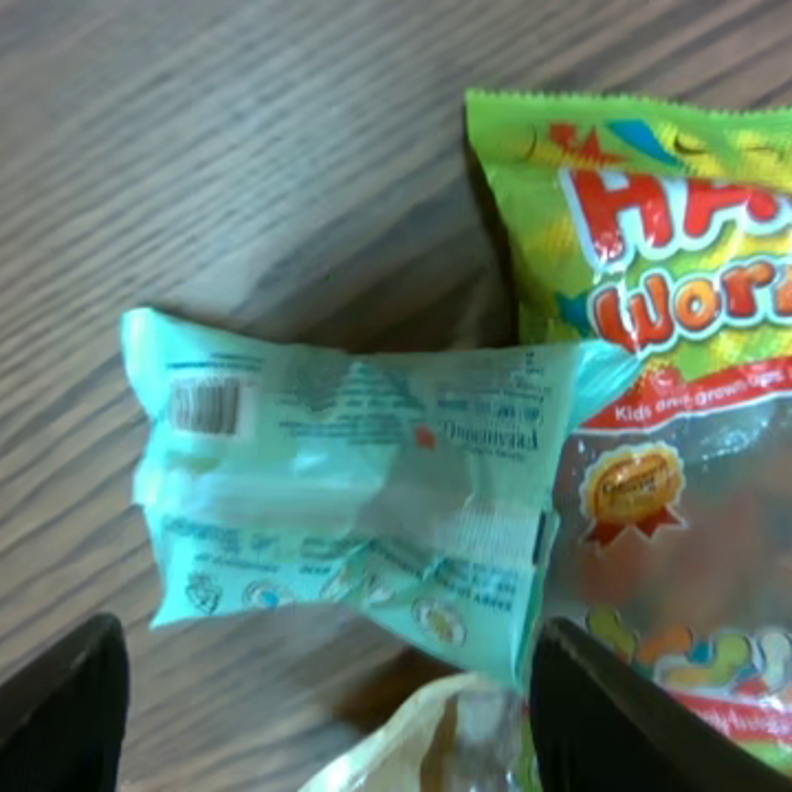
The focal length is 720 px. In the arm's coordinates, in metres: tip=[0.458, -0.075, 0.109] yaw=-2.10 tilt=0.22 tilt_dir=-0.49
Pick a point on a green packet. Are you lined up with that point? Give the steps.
Green packet: pixel (348, 471)
Spot straight below the gripper: (330, 478)
Error right in the picture ~ 0.003 m
Error up in the picture ~ 0.002 m
Picture right, in the arm's axes = (cos(yaw), sin(yaw)) = (cos(-2.10), sin(-2.10)) = (-0.505, -0.863)
Picture up, in the arm's axes = (-sin(yaw), cos(yaw)) = (0.863, -0.505)
Move = error right * picture right + error up * picture up = 0.003 * (-0.505, -0.863) + 0.002 * (0.863, -0.505) = (0.000, -0.004) m
Target = tip + move = (0.458, -0.075) + (0.000, -0.004) = (0.458, -0.079) m
Distance to move = sqrt(0.000**2 + (-0.004)**2) = 0.004 m
Lined up (within 0.02 m)? 0.004 < 0.02, so yes
